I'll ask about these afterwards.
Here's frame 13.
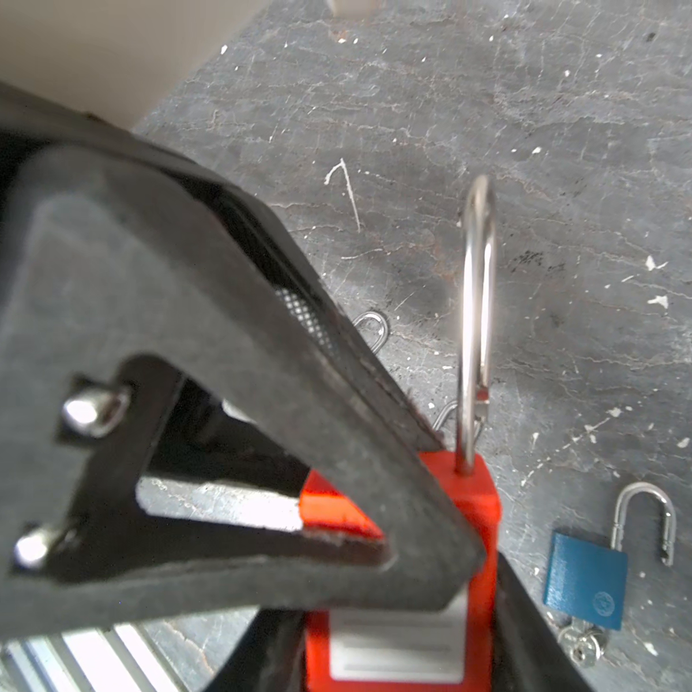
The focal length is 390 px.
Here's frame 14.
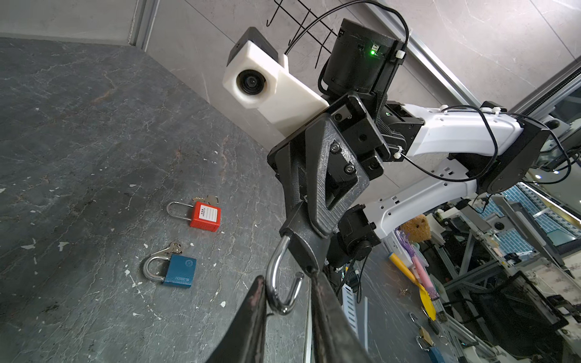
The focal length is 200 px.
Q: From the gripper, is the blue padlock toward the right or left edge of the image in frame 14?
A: Left.
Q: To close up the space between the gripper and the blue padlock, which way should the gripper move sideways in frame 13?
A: Right.
